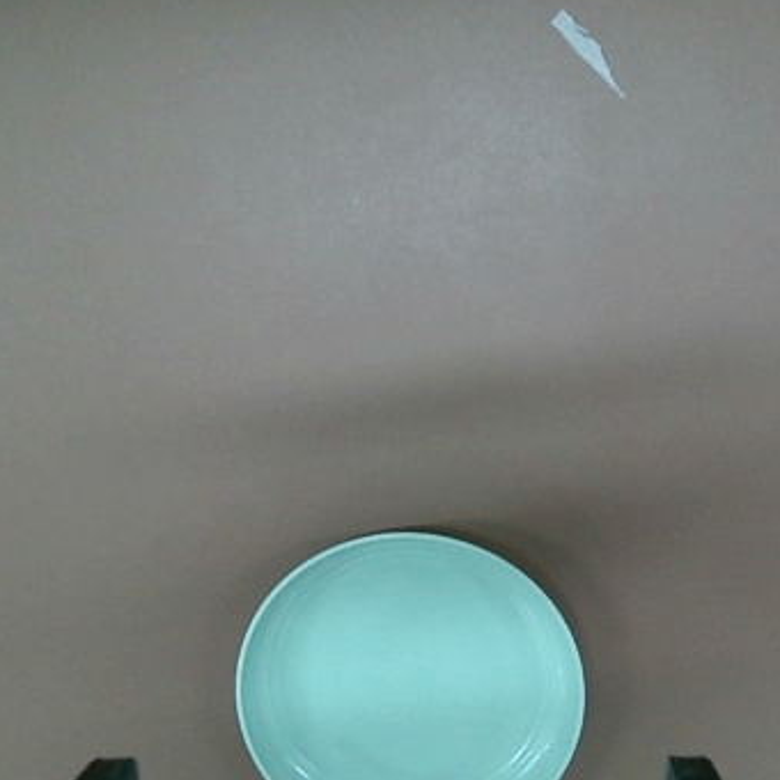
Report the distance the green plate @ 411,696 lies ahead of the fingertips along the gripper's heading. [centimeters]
35.5
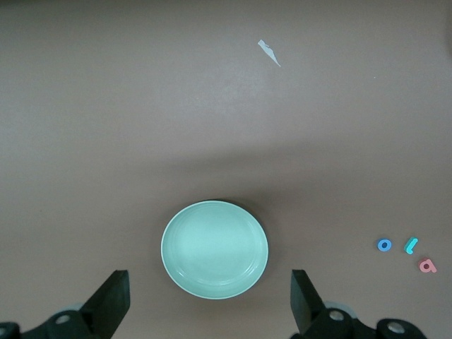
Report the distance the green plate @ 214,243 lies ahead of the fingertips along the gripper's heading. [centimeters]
35.4
